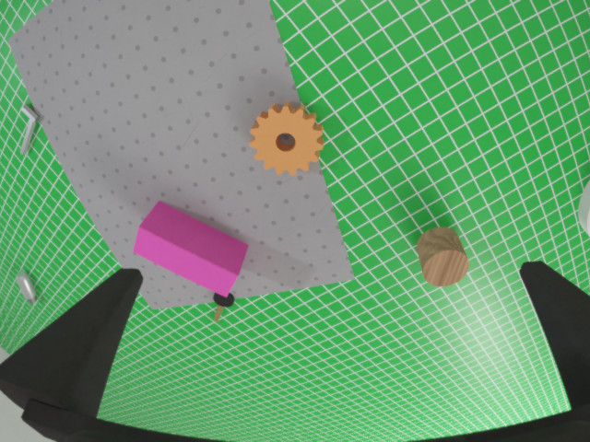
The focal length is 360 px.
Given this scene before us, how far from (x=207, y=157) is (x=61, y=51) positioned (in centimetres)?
16.6

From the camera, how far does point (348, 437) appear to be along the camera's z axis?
550mm

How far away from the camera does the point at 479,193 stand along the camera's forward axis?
270 mm

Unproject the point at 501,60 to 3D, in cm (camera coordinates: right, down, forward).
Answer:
(14.6, -11.7, 20.9)

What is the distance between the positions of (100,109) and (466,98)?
0.292 metres

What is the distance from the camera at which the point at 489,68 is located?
0.214m

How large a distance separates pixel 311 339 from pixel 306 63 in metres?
0.293

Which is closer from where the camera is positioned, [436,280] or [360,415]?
[436,280]

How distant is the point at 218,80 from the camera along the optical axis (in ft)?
0.803

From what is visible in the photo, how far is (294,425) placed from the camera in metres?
0.535

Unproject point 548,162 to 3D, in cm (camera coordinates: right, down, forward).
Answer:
(21.1, -5.0, 24.5)

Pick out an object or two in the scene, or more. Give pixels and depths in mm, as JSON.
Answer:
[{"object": "gear", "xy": [283, 151], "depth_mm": 256}, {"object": "plug", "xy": [27, 286], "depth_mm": 395}, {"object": "cylinder", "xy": [442, 257], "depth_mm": 269}, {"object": "block", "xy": [190, 249], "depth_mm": 284}, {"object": "hex key", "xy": [30, 127], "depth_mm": 271}]

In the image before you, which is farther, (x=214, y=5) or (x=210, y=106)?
(x=210, y=106)

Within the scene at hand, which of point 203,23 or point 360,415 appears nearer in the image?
point 203,23

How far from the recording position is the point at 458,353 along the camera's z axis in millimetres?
389

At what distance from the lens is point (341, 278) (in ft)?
1.100

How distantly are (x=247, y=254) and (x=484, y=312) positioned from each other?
26.2cm

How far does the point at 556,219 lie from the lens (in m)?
0.273
